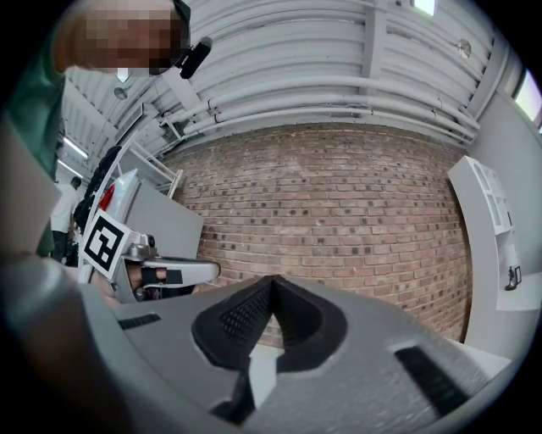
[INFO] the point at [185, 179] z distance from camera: 1.232 meters
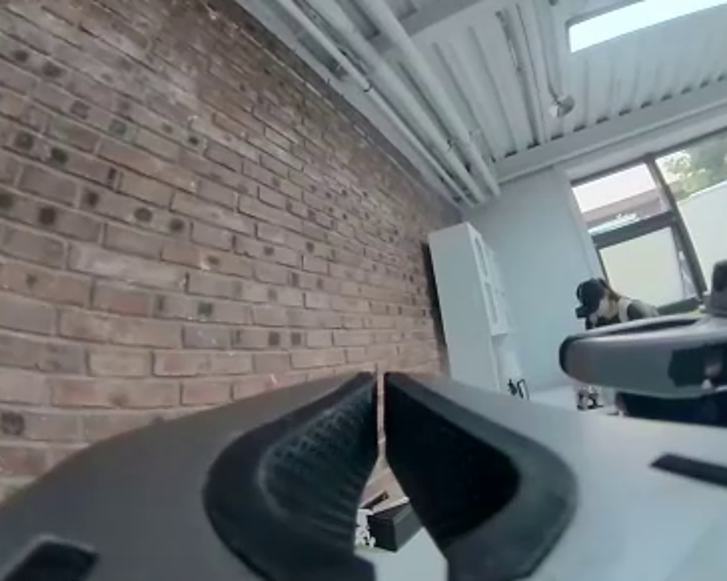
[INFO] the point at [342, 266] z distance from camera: 1.113 meters
